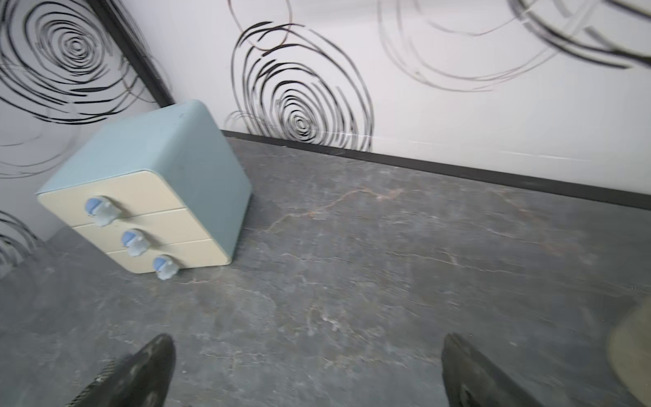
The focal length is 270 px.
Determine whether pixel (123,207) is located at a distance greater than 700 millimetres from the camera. No.
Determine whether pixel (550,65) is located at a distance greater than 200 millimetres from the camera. Yes.
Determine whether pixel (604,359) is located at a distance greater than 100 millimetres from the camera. Yes.
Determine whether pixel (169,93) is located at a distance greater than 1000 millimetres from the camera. No.
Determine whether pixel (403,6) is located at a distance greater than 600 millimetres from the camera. No.
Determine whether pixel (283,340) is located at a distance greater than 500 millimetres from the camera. No.
